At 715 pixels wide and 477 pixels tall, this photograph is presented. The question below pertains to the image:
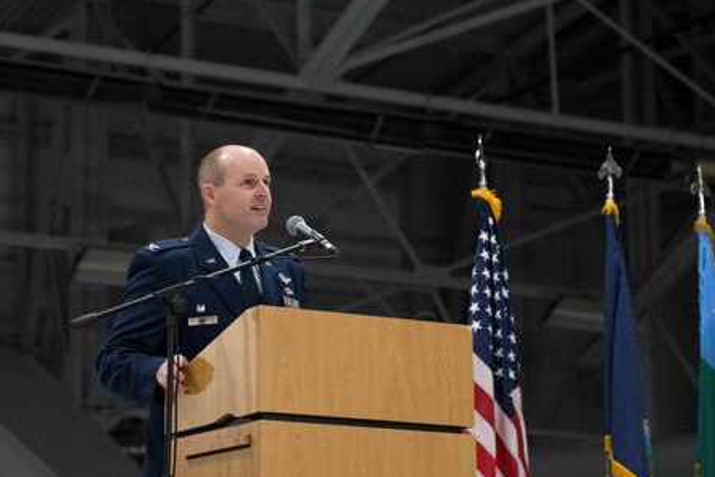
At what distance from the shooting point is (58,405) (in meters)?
14.5

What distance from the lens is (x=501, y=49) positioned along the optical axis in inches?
830

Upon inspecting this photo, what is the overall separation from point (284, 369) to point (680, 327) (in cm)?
1768

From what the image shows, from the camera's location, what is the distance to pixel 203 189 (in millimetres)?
4222

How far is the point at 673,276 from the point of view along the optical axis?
18972 mm

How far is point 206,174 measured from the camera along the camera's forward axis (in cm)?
421

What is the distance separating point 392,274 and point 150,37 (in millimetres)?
4068

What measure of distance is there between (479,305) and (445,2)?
1329 centimetres

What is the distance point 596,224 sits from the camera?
73.6 ft

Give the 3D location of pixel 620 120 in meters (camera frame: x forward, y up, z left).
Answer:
(21.27, 1.50, -3.32)

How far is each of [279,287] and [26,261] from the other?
634 inches

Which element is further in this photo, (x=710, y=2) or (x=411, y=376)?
(x=710, y=2)

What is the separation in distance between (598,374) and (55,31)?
8.59m

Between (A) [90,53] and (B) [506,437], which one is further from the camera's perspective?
(A) [90,53]

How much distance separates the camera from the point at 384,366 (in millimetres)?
3710

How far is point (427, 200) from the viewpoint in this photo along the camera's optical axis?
22.2 metres

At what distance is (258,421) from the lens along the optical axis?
3.55 m

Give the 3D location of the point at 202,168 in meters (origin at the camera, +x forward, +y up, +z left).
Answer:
(4.27, 0.18, 0.40)

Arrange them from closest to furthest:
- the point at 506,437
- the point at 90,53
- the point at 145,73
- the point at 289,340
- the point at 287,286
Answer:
the point at 289,340 → the point at 287,286 → the point at 506,437 → the point at 90,53 → the point at 145,73

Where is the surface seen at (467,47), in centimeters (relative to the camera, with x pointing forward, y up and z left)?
(2107, 240, -138)

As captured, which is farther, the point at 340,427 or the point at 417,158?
the point at 417,158

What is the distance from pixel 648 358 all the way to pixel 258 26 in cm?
596

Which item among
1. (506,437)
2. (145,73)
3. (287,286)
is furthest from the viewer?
(145,73)
